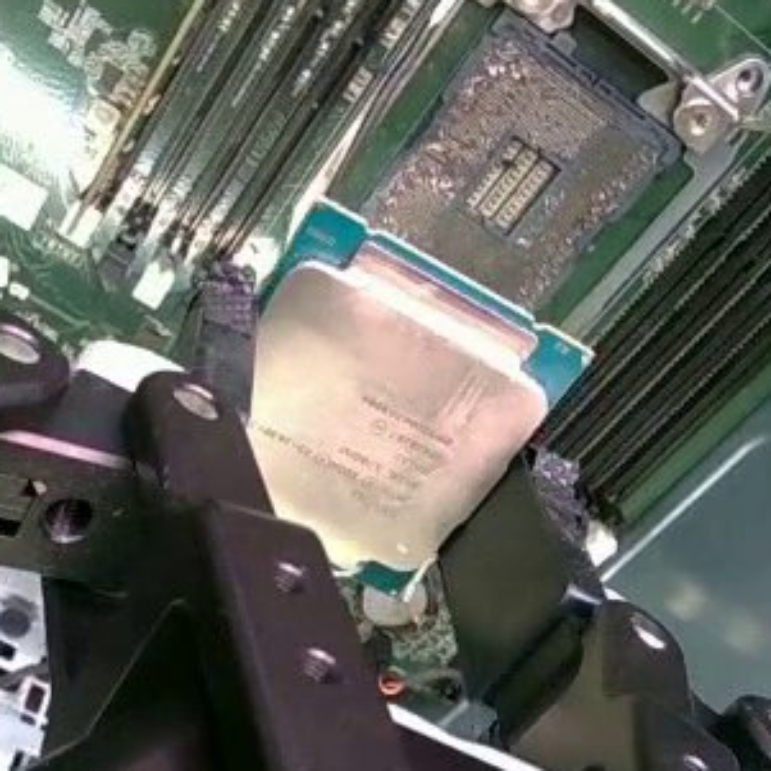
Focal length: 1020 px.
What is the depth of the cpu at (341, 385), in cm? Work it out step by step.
Actual size ≈ 4.2 cm
Opposite edges: (254, 334), (499, 477)
Size in the image = √((499 - 254)² + (477 - 334)²) = 284 px
Distance = focal length × actual size / size in the image = 1020 × 4.2 / 284 = 15.1 cm
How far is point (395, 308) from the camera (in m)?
0.136
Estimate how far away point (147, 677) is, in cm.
8.8
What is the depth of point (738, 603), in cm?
23.8
